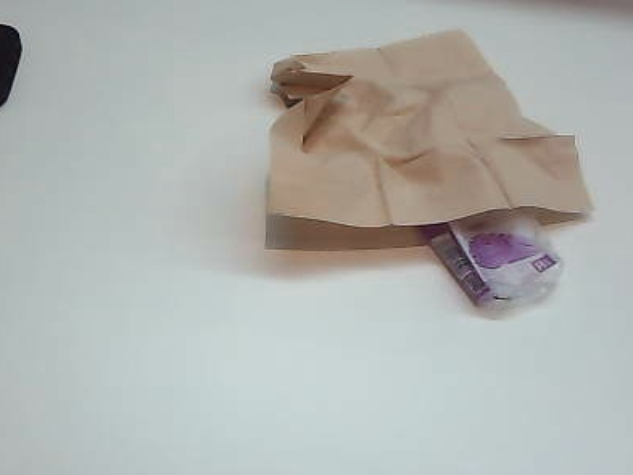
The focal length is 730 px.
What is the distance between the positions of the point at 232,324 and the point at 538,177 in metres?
0.200

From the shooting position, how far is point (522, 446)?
338mm

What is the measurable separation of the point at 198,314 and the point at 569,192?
0.231 m

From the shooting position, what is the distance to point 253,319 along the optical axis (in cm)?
37.0

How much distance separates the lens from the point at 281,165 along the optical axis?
38.5cm

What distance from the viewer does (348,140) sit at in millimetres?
437

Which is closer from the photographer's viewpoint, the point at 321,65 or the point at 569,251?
the point at 569,251

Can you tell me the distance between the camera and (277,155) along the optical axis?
0.387m

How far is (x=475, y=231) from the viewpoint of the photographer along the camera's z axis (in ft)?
1.362

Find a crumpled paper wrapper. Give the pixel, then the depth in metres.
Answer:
(414, 144), 0.437 metres

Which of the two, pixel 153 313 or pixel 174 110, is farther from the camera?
pixel 174 110

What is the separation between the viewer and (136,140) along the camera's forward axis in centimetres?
45.4

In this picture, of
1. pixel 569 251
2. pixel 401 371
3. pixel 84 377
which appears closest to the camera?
pixel 84 377

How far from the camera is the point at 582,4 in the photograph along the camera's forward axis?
24.70 inches

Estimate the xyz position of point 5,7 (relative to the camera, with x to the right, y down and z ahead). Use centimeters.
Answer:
(-22.8, -16.8, 53.7)

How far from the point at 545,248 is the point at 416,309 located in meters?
0.084

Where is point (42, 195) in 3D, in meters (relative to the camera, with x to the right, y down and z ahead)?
(-0.156, -0.024, 0.412)

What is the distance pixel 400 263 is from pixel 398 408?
92 mm
